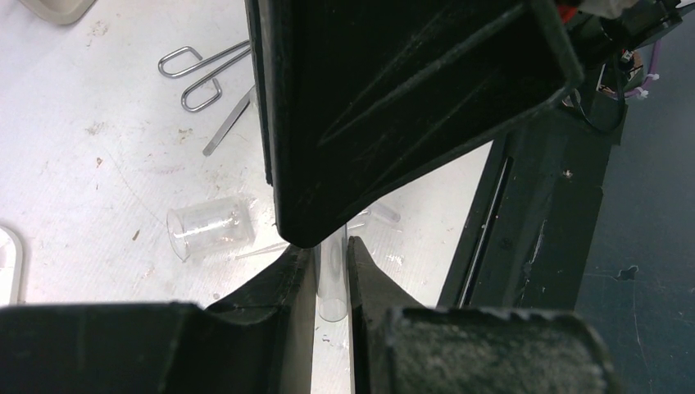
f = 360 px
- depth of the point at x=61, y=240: 37cm
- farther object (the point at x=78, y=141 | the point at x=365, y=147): the point at x=78, y=141
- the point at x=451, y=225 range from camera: 44cm
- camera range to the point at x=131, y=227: 39cm
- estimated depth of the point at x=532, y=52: 7cm
